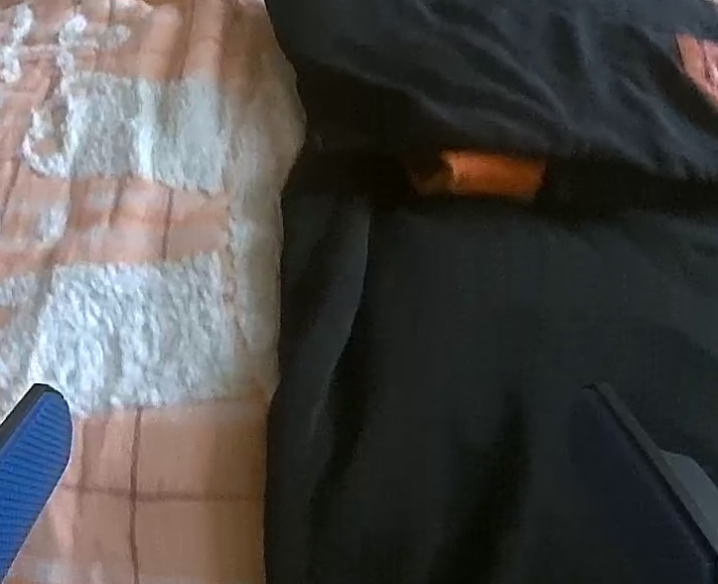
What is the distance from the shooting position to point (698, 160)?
245 mm

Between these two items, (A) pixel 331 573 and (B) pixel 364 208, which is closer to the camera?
(A) pixel 331 573

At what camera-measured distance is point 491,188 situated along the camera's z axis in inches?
9.23

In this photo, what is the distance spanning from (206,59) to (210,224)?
0.101 metres

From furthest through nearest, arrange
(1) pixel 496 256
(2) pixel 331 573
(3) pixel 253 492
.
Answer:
(1) pixel 496 256 > (3) pixel 253 492 > (2) pixel 331 573

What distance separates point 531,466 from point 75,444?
0.458ft

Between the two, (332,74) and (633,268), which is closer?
(633,268)

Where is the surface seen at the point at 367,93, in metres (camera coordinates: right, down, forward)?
(0.004, -0.081, 0.242)

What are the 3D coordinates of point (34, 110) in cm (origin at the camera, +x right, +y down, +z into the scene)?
(-16.1, -8.7, 26.3)

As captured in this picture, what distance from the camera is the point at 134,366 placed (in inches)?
7.64

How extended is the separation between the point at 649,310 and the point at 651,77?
5.78 inches

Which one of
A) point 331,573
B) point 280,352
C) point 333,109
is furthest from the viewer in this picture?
point 333,109

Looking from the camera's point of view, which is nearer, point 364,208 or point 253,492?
point 253,492

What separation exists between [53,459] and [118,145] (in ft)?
0.607

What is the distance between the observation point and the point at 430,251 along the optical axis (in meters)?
0.217

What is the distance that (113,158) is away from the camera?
0.807 ft

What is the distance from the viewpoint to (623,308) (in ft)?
0.687

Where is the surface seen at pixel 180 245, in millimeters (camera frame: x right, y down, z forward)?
(-68, -17, 226)

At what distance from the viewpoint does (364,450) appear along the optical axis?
17.1 centimetres

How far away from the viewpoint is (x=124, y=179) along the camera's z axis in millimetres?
240

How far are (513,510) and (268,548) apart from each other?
2.75 inches

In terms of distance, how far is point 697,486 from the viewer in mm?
77

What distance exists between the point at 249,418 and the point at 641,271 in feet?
0.516
